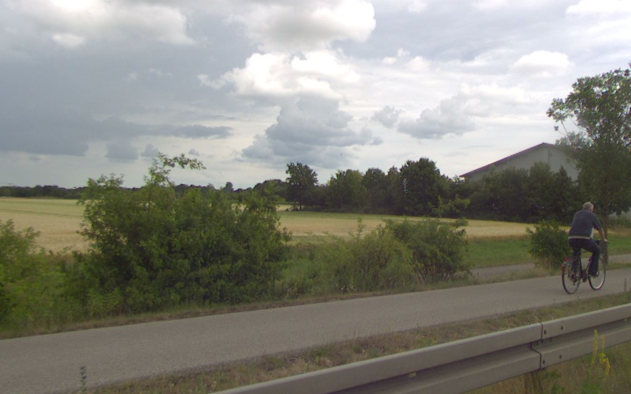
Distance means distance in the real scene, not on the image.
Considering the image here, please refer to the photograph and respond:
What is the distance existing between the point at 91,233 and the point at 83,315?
4.81ft

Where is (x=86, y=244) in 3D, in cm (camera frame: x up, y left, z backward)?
(-77, 379, -953)

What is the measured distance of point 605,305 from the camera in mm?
9553

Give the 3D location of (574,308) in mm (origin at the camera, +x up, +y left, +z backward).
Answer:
(-1781, -4284, -9008)

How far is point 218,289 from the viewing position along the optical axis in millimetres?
9727

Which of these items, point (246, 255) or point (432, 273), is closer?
point (246, 255)

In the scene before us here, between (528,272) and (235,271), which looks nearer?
(235,271)

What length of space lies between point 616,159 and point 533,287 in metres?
7.75

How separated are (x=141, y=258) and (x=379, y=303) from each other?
3966 mm

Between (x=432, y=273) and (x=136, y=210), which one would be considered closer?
(x=136, y=210)

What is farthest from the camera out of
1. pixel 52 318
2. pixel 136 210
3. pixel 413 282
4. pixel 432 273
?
pixel 432 273

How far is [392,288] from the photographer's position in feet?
36.6

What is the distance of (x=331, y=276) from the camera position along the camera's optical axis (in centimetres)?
1240

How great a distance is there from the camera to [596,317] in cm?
836

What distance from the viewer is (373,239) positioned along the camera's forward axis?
13.4m

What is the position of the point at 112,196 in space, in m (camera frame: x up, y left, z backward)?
(0.00, 3.33, -9.50)

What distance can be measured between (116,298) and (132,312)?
324 mm

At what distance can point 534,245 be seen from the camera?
1787 cm

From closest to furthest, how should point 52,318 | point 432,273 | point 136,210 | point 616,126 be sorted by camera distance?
point 52,318, point 136,210, point 432,273, point 616,126

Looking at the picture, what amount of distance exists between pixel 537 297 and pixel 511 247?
66.3ft

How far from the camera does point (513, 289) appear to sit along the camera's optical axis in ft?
36.9

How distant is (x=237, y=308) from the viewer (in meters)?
8.93

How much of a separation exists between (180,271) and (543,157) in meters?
72.1
